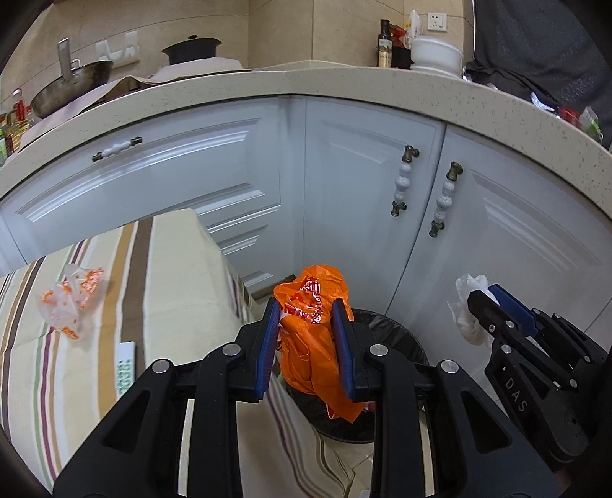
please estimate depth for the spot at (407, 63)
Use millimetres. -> From where the picture was taken, the spot at (407, 63) is about 551 millimetres away.
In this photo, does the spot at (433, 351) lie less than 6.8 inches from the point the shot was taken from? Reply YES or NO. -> NO
